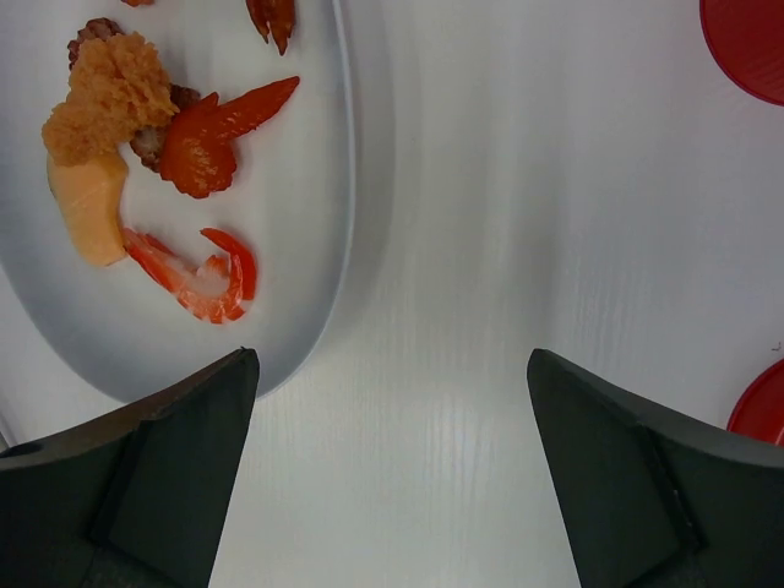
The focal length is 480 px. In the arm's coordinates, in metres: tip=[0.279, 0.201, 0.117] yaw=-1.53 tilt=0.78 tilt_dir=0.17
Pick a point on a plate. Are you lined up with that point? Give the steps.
Plate: pixel (115, 327)
Spot straight below the gripper: (418, 317)
Error right in the picture ≈ -0.158 m
Error up in the picture ≈ -0.005 m
Picture right, in the arm's axes = (cos(yaw), sin(yaw)) = (cos(-1.53), sin(-1.53)) = (0.041, -0.999)
Picture up, in the arm's axes = (-sin(yaw), cos(yaw)) = (0.999, 0.041)
Move = error right × picture right + error up × picture up = -0.158 × (0.041, -0.999) + (-0.005) × (0.999, 0.041) = (-0.011, 0.158) m
Goal = tip + move = (0.279, 0.201) + (-0.011, 0.158) = (0.268, 0.359) m
Distance to move = √((-0.011)² + 0.158²) = 0.158 m
Lined up (within 0.02 m)? 0.158 ≥ 0.02, so no
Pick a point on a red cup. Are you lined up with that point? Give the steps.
Red cup: pixel (744, 30)
Spot straight below the gripper: (418, 317)
Error right in the picture ≈ 0.151 m
Error up in the picture ≈ 0.135 m
Picture right, in the arm's axes = (cos(yaw), sin(yaw)) = (cos(-1.53), sin(-1.53)) = (0.041, -0.999)
Picture up, in the arm's axes = (-sin(yaw), cos(yaw)) = (0.999, 0.041)
Move = error right × picture right + error up × picture up = 0.151 × (0.041, -0.999) + 0.135 × (0.999, 0.041) = (0.141, -0.145) m
Goal = tip + move = (0.279, 0.201) + (0.141, -0.145) = (0.420, 0.056) m
Distance to move = √(0.141² + (-0.145)²) = 0.202 m
Lined up (within 0.02 m)? 0.202 ≥ 0.02, so no
